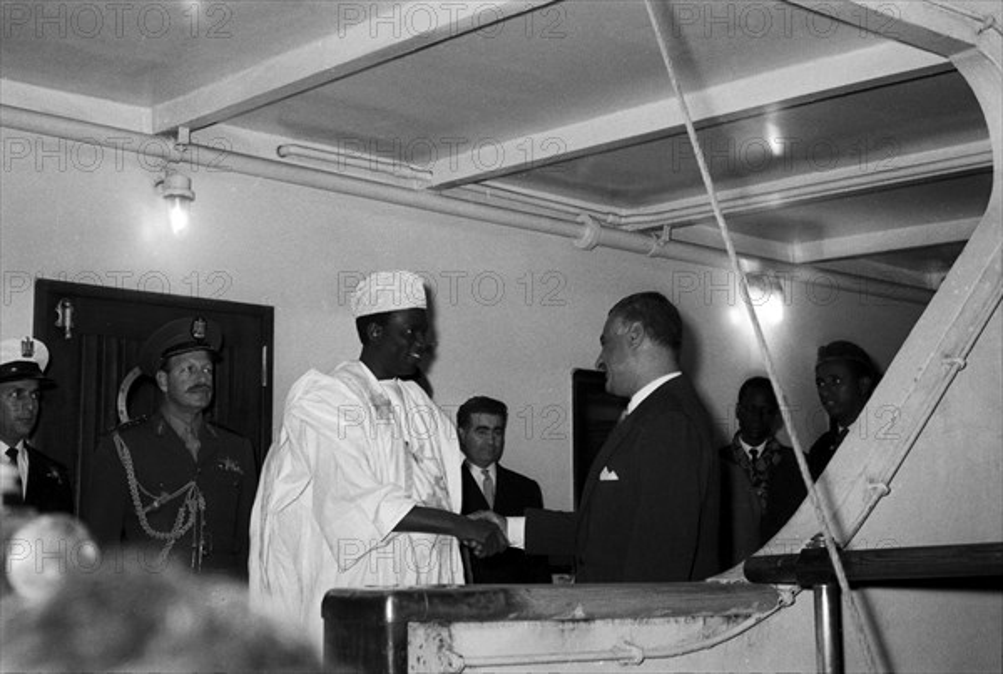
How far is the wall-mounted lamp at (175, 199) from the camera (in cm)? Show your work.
Edges: (166, 168), (188, 225)
True span ≈ 30.5 cm
Span in pixels = √((188 - 166)² + (225 - 168)²) = 61 px
Focal length ≈ 1320 px
Depth = focal length · true span / span in pixels = 1320 · 30.5 / 61 = 660.0 cm
